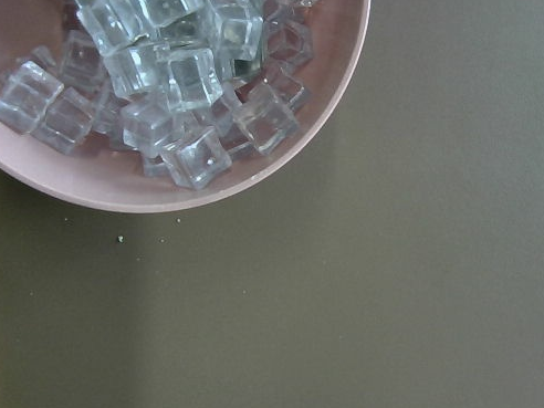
### Tell me how far into the scene the surface at [468, 127] sits, measured from the camera. Answer in metres. Leave out the unit.
0.326

### Compute the depth of the surface at [367, 176] in camera coordinates. Answer in metres. Leave out the unit.
0.327

### What depth does the camera see the surface at [274, 306] at, in metres? Leave out the unit.
0.335

### If I'm looking through this camera, how far away is the surface at [51, 79], in metres? Leave out the unit.
0.249

### Distance of the surface at [395, 306] from camera < 0.68 m?
yep

